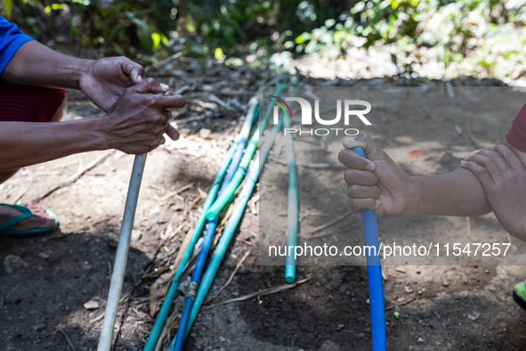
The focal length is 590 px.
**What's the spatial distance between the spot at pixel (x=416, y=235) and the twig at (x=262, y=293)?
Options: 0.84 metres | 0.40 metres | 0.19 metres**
0.40 metres

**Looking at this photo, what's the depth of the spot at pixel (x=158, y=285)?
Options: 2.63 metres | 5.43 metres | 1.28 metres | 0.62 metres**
1.28 metres

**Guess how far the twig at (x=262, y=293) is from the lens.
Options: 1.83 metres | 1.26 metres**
1.26 metres

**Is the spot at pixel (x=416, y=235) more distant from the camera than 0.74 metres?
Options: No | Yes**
Yes

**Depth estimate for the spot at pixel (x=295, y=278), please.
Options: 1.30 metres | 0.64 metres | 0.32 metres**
1.30 metres

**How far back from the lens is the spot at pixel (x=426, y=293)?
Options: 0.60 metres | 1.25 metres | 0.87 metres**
1.25 metres

